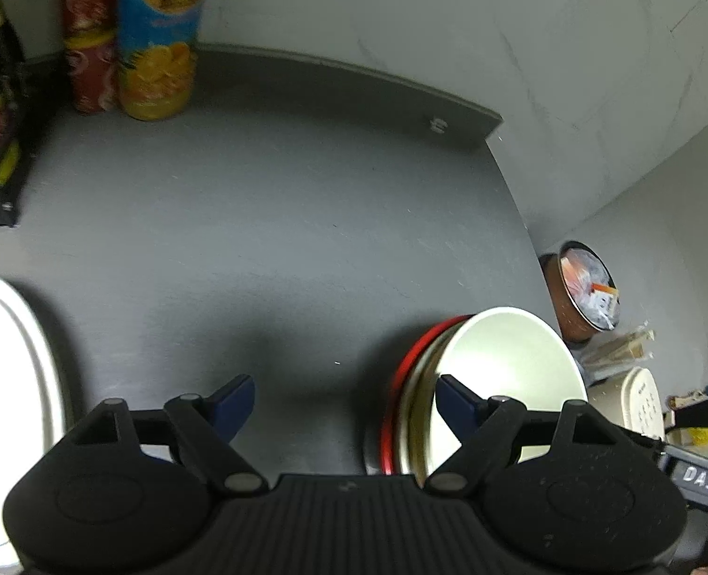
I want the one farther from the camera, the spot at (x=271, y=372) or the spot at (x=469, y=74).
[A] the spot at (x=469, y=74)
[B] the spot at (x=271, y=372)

A

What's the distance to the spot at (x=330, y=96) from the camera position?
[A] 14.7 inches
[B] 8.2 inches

A

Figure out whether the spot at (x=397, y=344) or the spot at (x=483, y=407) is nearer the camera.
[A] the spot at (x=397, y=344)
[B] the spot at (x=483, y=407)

B

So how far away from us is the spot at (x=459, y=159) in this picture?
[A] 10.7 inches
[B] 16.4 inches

B

